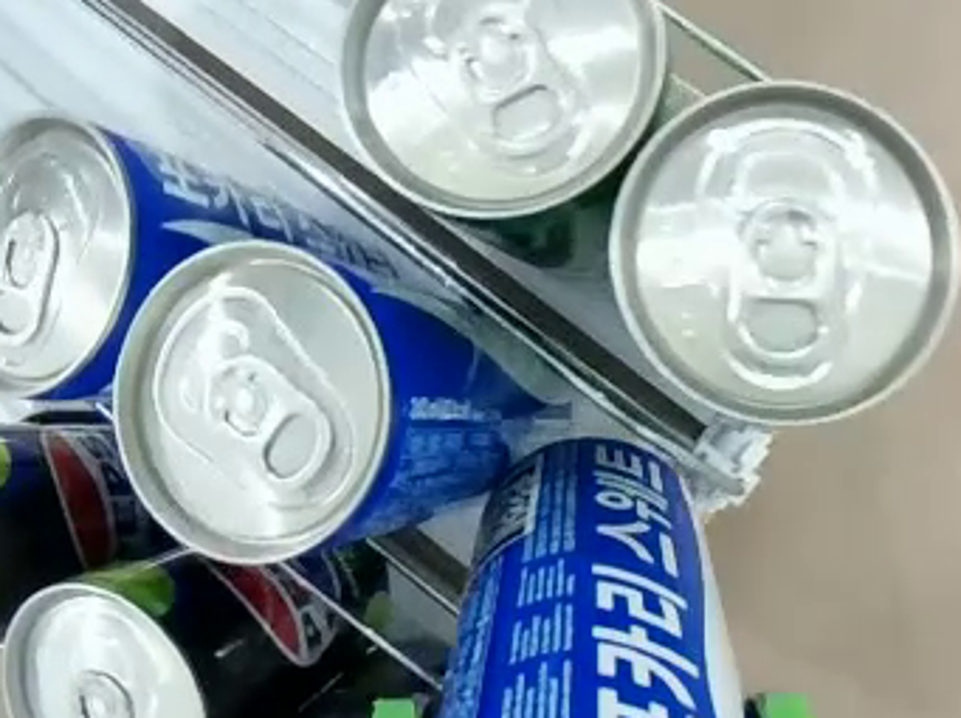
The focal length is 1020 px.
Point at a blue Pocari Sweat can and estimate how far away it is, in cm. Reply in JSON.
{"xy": [305, 406], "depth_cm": 15.8}
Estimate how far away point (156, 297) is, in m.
0.157
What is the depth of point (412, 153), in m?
0.154
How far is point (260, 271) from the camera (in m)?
0.159
